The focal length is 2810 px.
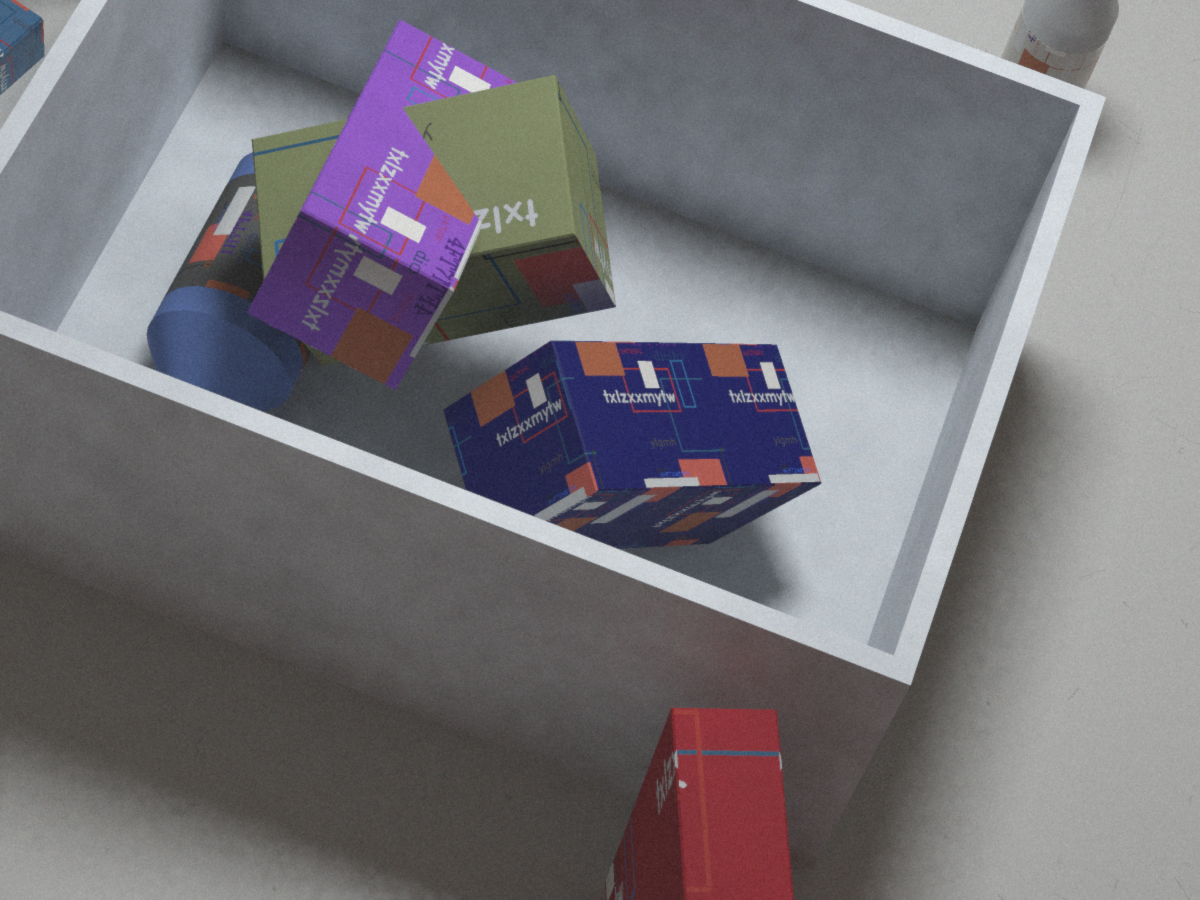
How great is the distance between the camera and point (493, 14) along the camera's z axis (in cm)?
125.5

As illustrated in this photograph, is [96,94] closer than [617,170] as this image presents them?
Yes

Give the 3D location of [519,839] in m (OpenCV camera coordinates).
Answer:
(-0.033, 0.159, 1.149)

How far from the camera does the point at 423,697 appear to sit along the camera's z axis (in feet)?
3.799

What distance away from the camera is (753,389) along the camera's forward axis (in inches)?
46.43

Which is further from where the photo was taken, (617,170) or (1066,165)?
(617,170)

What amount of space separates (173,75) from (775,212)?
282mm

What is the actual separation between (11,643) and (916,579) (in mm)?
378

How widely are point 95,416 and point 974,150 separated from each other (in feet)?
1.322

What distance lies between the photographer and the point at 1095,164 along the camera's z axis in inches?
54.36

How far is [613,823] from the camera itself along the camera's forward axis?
1159 millimetres

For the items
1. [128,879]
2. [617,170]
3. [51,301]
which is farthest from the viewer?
[617,170]

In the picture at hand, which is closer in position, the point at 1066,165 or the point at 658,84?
the point at 1066,165

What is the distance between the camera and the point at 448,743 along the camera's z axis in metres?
1.167

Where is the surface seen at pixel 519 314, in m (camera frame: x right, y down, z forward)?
(-0.033, -0.056, 1.163)

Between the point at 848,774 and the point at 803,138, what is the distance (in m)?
0.311

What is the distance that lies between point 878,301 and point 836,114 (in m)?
0.117

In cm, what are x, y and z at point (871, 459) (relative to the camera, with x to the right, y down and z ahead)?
(12.2, 0.4, 126.8)

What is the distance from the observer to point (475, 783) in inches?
45.65

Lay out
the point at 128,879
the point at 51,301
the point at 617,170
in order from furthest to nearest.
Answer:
1. the point at 617,170
2. the point at 51,301
3. the point at 128,879

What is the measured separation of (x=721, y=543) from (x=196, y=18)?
33.7 centimetres

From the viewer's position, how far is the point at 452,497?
3.383 ft

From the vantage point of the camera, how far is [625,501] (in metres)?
1.120
